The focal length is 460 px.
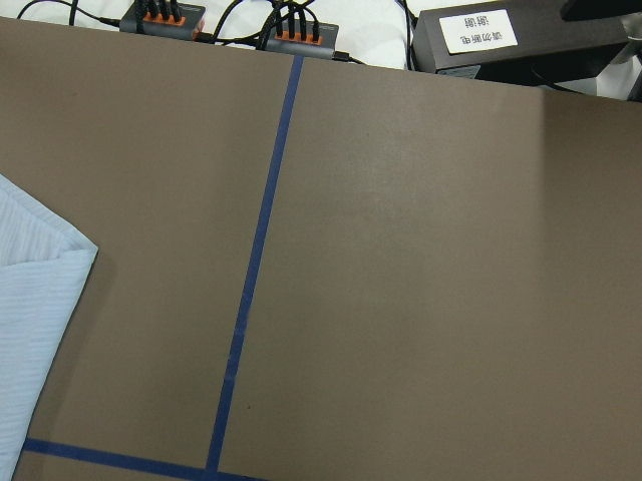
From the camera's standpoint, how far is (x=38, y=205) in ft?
1.429

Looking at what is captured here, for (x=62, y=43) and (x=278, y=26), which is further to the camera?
(x=278, y=26)

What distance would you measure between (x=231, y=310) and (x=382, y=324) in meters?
0.135

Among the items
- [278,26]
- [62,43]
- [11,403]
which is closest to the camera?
[11,403]

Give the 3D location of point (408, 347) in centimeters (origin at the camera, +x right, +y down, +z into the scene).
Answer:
(7.5, 9.4, 40.4)

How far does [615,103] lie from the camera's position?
468 mm

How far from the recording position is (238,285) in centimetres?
41.7

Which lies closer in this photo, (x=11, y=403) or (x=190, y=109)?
(x=11, y=403)

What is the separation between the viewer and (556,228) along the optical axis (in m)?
0.434

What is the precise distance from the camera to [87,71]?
475mm

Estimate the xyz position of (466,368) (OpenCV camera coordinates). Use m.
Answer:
(0.125, 0.112, 0.400)

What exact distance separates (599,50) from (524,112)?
0.168 meters

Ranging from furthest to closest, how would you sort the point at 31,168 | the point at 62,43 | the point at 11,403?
the point at 62,43 → the point at 31,168 → the point at 11,403

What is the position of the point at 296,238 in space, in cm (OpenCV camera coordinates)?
(-2.4, 0.0, 42.9)

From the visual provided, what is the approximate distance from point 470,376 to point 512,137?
234 millimetres

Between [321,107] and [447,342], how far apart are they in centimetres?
25.5

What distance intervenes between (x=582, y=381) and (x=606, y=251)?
0.122 meters

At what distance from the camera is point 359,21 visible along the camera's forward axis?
616 mm

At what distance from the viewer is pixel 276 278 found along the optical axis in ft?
1.376

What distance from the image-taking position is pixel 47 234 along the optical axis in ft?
1.407

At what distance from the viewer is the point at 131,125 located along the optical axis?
0.459m

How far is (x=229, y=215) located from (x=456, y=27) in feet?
1.130

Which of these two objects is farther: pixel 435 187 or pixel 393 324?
pixel 435 187
